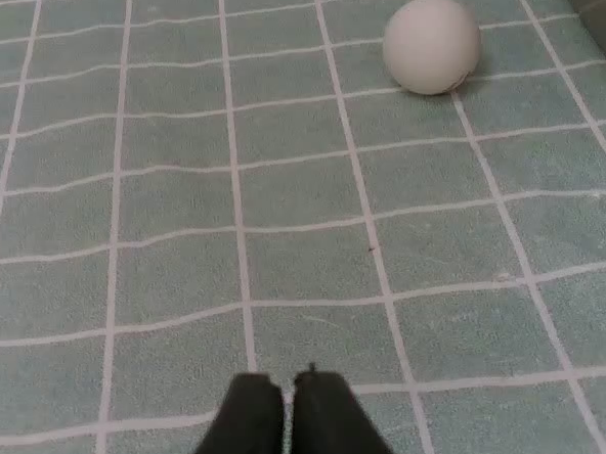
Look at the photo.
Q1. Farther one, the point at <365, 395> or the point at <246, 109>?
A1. The point at <246, 109>.

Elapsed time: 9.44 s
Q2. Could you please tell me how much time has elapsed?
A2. The elapsed time is 9.44 seconds.

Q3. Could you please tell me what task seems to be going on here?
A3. The gripper seems to be getting ready to pick up a white ball.

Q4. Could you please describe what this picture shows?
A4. A white, round object rests on a grey-green surface with a pale grid pattern, with the dark tips of a gripper at the bottom edge and part of another object in the top right corner.

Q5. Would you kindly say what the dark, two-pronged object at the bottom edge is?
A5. The tips of a black gripper

